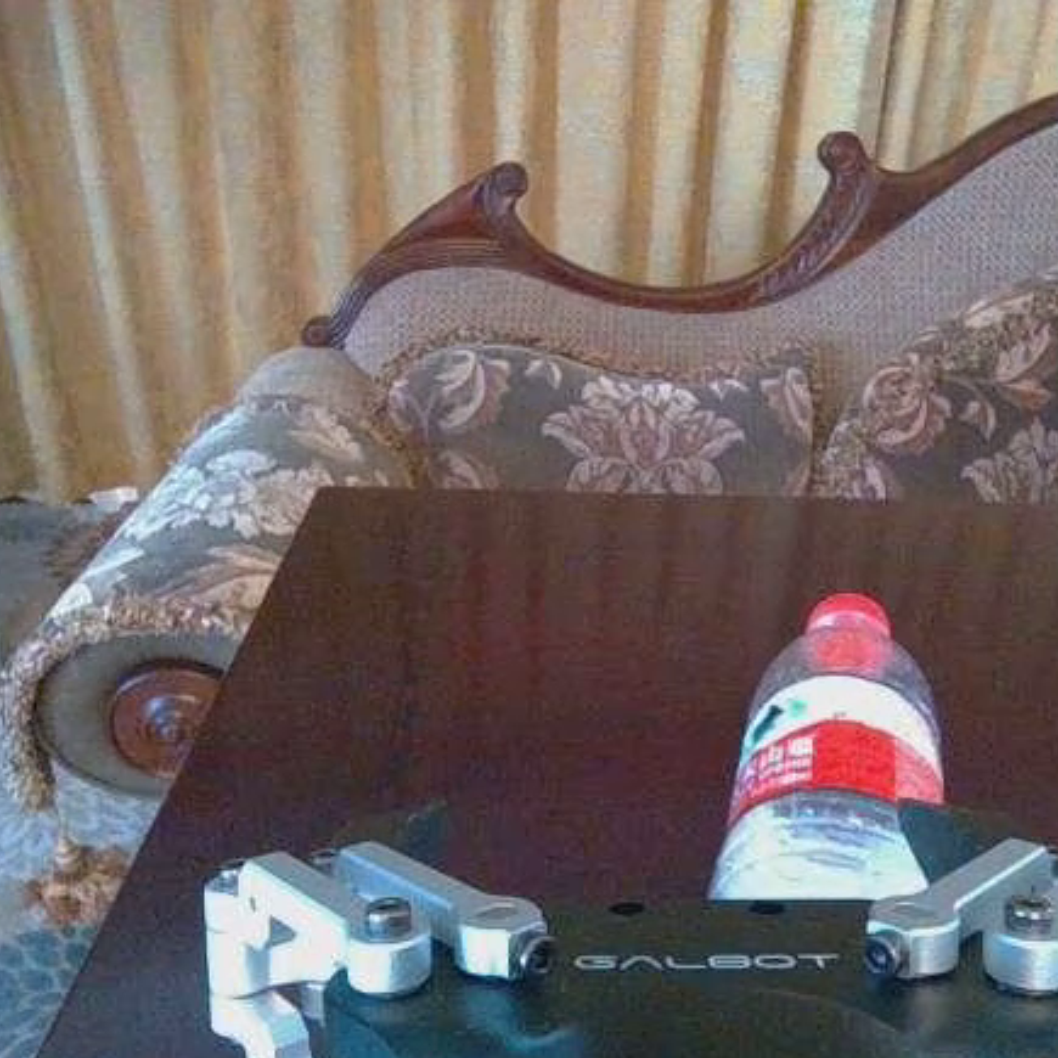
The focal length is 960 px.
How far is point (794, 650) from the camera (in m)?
0.324
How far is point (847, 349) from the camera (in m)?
1.614
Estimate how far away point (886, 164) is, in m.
2.063
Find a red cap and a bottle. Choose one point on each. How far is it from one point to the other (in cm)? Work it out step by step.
Red cap: at (842, 606), depth ≈ 36.3 cm
Bottle: at (842, 740), depth ≈ 26.6 cm
Gap in the image plane ≈ 4.2 cm
Depth gap = 36.3 − 26.6 = 9.7 cm
Straight-line distance = √(gap in the image plane² + depth gap²) = √(4.2² + 9.7²) = 10.6 cm
